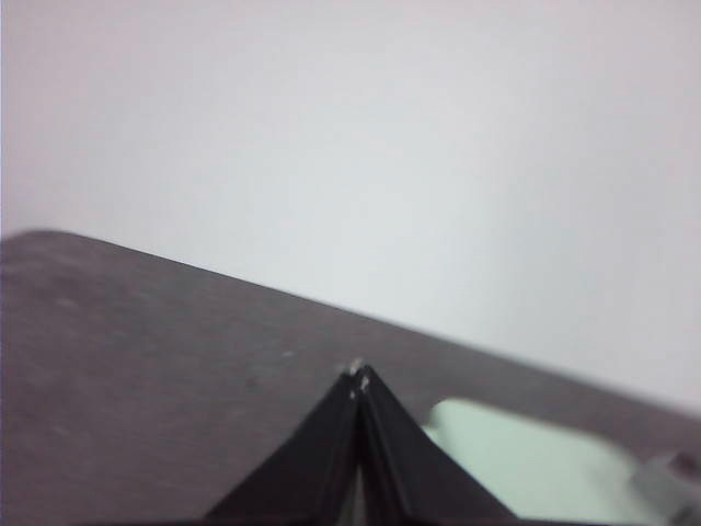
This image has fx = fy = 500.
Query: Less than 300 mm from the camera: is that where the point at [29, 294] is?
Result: nope
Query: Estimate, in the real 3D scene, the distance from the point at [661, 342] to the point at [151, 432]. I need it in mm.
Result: Roughly 741 mm in a straight line.
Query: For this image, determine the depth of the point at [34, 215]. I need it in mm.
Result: The camera is 698 mm from the point at [34, 215].
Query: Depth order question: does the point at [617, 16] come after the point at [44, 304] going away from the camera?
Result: yep
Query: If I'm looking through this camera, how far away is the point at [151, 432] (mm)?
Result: It's roughly 374 mm from the lens.
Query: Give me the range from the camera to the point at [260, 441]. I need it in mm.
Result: Depth: 392 mm.
